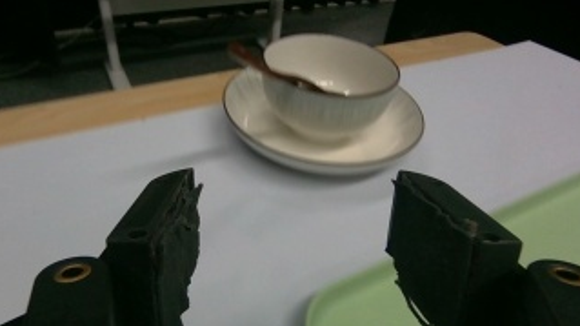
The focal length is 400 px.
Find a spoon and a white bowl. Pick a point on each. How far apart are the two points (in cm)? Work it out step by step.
Spoon: pixel (262, 66), depth ≈ 31.5 cm
White bowl: pixel (344, 64), depth ≈ 36.8 cm
Difference in the image plane ≈ 7.9 cm
Depth difference = 36.8 - 31.5 = 5.3 cm
Distance = √(difference in the image plane² + depth difference²) = √(7.9² + 5.3²) = 9.5 cm
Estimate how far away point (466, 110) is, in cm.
43.3
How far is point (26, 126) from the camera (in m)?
0.39
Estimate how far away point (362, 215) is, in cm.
30.2
